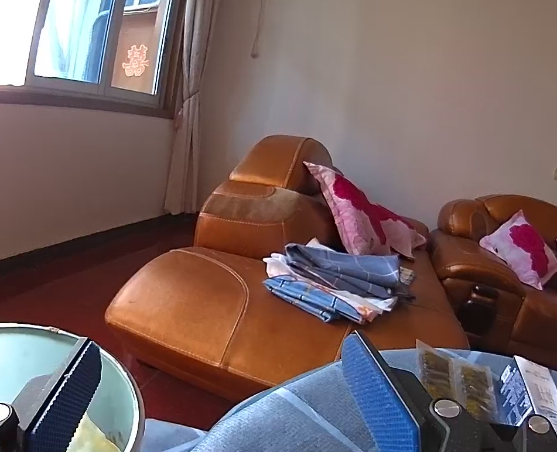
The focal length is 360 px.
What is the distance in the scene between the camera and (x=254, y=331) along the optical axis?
85.4 cm

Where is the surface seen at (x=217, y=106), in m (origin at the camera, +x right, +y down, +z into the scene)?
(-0.468, -0.966, 2.782)

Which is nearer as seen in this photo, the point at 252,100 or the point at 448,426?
the point at 448,426

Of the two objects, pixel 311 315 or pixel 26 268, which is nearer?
pixel 311 315

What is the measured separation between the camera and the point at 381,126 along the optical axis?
8.223ft

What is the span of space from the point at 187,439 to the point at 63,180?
1670 millimetres

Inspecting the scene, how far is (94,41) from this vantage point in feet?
5.650

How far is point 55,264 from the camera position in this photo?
169.1 centimetres

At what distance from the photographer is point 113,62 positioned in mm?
1879

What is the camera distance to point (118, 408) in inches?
10.05

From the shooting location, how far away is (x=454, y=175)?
2.410 m

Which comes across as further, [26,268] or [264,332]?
[26,268]

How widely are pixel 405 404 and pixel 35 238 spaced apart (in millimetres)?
1946

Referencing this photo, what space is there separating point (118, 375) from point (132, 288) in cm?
74.2

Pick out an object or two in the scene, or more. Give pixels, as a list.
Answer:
- flat box [538,397]

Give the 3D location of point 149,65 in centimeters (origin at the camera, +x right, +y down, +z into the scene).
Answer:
(-90.7, -120.1, 236.4)

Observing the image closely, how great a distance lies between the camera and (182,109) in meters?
2.521

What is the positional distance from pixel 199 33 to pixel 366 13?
1.282m
